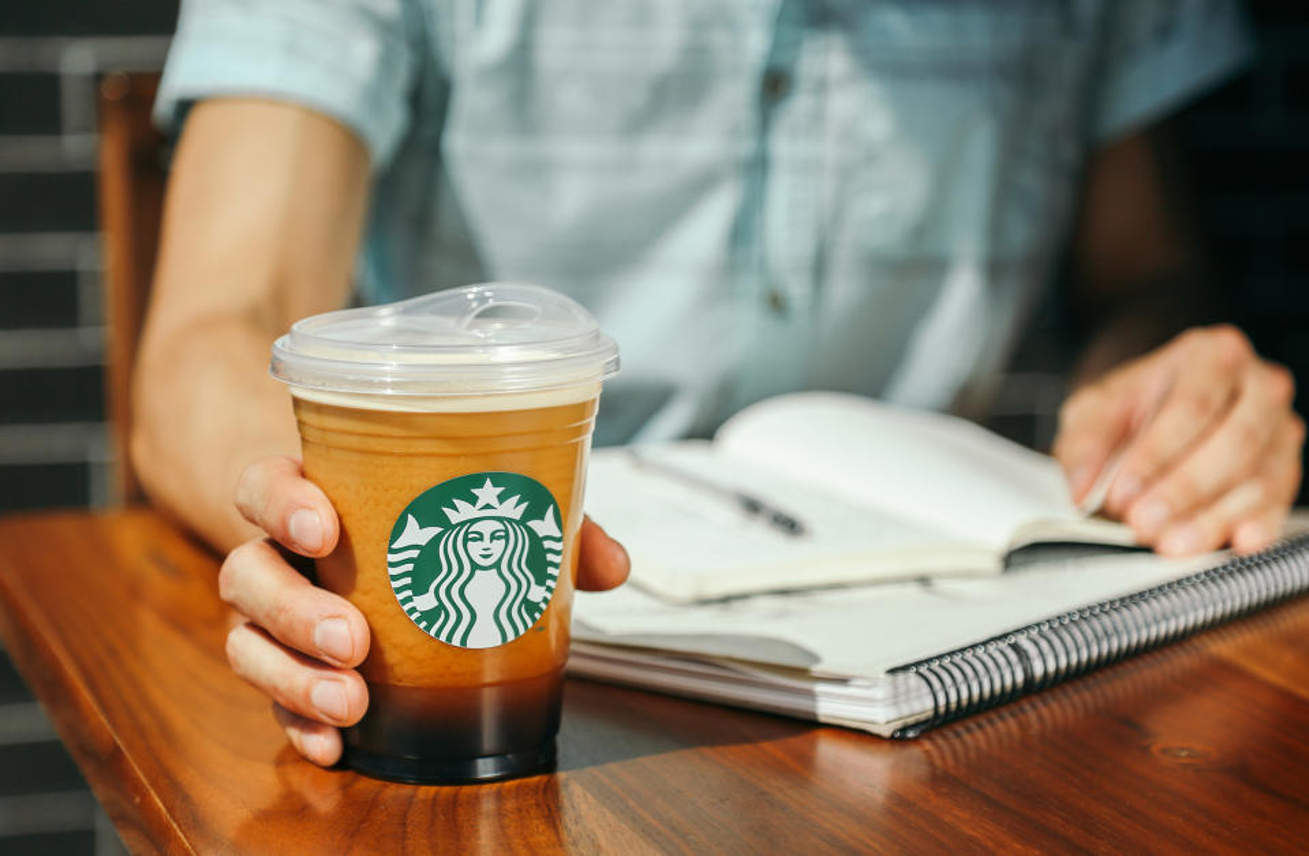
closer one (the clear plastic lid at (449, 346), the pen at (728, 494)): the clear plastic lid
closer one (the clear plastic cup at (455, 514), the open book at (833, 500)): the clear plastic cup
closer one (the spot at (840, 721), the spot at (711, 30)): the spot at (840, 721)
